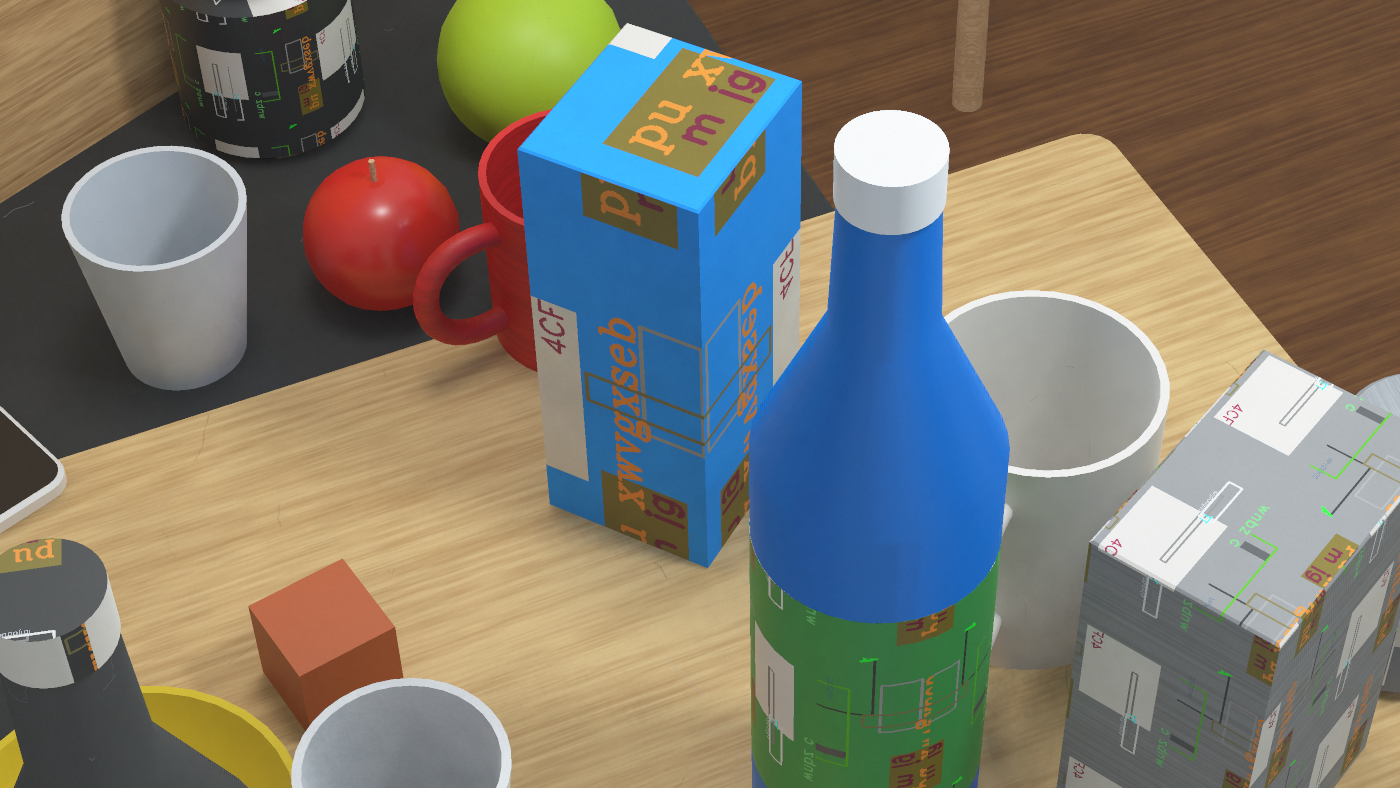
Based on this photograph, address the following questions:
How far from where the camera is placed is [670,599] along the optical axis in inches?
38.95

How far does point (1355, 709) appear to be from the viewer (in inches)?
35.24

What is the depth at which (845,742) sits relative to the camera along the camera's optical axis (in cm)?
83.4

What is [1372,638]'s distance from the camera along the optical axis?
0.865 metres

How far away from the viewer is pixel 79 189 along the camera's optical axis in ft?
3.401

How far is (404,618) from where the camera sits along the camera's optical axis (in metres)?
0.986

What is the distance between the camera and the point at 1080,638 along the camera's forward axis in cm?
83.1

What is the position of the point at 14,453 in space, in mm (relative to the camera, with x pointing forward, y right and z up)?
(1034, -261, -23)

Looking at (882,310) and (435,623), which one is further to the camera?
(435,623)

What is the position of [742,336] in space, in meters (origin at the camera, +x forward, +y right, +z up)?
(0.945, 0.015, 0.020)

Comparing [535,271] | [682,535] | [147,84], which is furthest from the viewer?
[147,84]

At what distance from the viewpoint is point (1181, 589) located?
785 millimetres

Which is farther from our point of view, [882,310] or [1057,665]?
[1057,665]

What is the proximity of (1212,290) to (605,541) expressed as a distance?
0.274 metres

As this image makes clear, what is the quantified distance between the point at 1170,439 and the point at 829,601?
0.957ft

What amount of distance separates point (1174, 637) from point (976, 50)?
1.702 meters

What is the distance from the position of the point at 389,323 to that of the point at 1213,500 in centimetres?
40.1
